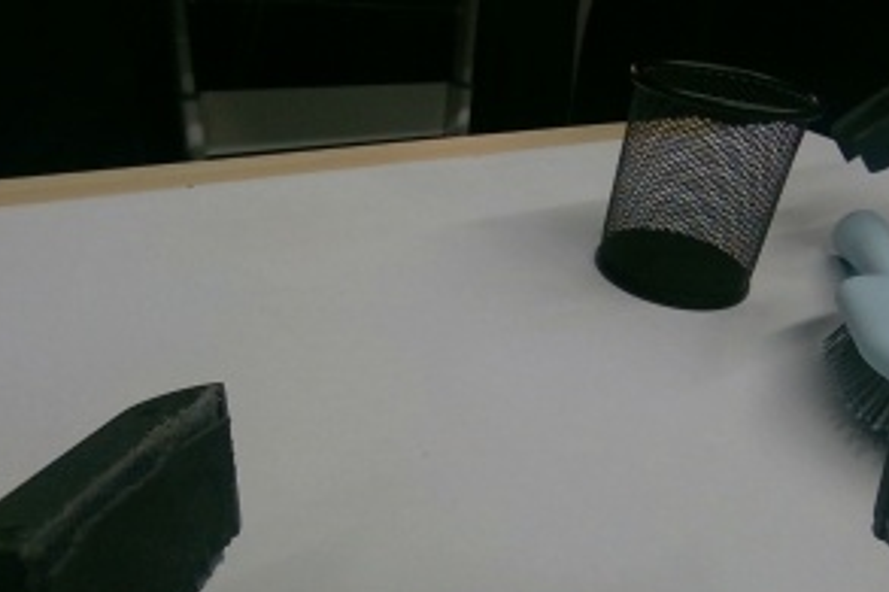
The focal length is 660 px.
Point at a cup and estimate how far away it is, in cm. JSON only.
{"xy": [717, 119], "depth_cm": 27.7}
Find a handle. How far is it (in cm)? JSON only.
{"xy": [866, 244], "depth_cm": 35.6}
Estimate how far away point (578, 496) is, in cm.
21.2
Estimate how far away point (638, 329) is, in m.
0.305
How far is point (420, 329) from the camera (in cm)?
28.2
